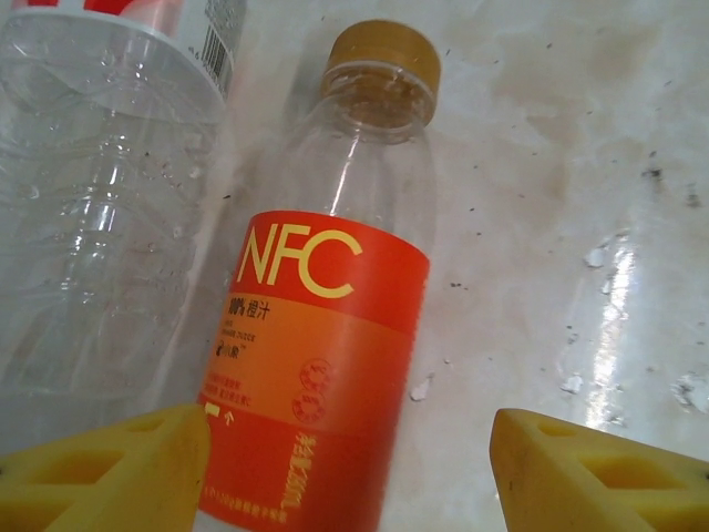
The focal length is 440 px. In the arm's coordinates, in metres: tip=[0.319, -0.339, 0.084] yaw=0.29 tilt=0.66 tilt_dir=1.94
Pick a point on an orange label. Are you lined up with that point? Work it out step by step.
Orange label: pixel (301, 394)
Where the gripper would land, going straight down: (353, 422)
Error right in the image ≈ -0.012 m
Error up in the image ≈ 0.007 m
Image right, in the arm's axes = (cos(yaw), sin(yaw)) = (cos(0.29), sin(0.29)) = (0.958, 0.286)
Image up, in the arm's axes = (-sin(yaw), cos(yaw)) = (-0.286, 0.958)
Move = error right * image right + error up * image up = -0.012 * (0.958, 0.286) + 0.007 * (-0.286, 0.958) = (-0.013, 0.003) m
Target = tip + move = (0.319, -0.339) + (-0.013, 0.003) = (0.306, -0.336) m
Distance to move = sqrt((-0.013)^2 + 0.003^2) = 0.013 m
Lined up (within 0.02 m)? 0.013 < 0.02, so yes
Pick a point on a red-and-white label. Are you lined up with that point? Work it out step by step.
Red-and-white label: pixel (203, 28)
Where the gripper would land, going straight down: (353, 422)
Error right in the image ≈ -0.050 m
Error up in the image ≈ 0.119 m
Image right, in the arm's axes = (cos(yaw), sin(yaw)) = (cos(0.29), sin(0.29)) = (0.958, 0.286)
Image up, in the arm's axes = (-sin(yaw), cos(yaw)) = (-0.286, 0.958)
Move = error right * image right + error up * image up = -0.050 * (0.958, 0.286) + 0.119 * (-0.286, 0.958) = (-0.082, 0.100) m
Target = tip + move = (0.319, -0.339) + (-0.082, 0.100) = (0.237, -0.239) m
Distance to move = sqrt((-0.082)^2 + 0.100^2) = 0.129 m
Lined up (within 0.02 m)? 0.129 >= 0.02, so no
